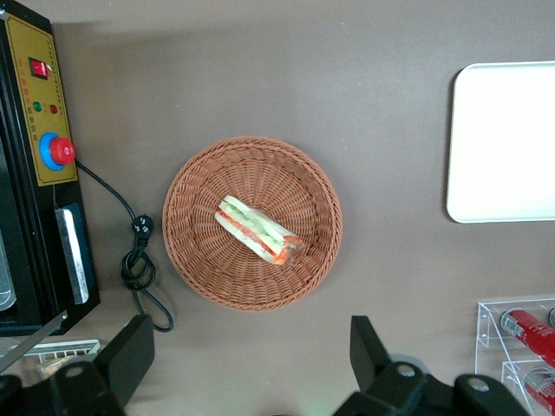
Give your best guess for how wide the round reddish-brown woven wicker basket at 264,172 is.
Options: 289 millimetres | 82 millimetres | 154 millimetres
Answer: 289 millimetres
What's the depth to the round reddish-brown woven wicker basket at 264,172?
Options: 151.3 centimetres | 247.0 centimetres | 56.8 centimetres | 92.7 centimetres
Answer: 56.8 centimetres
